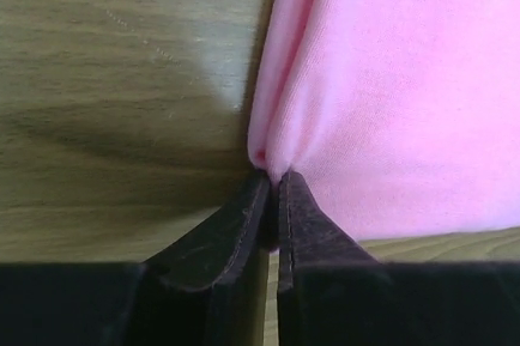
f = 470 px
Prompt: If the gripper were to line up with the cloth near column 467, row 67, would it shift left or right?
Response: Right.

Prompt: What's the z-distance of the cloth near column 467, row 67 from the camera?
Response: Approx. 16.2 cm.

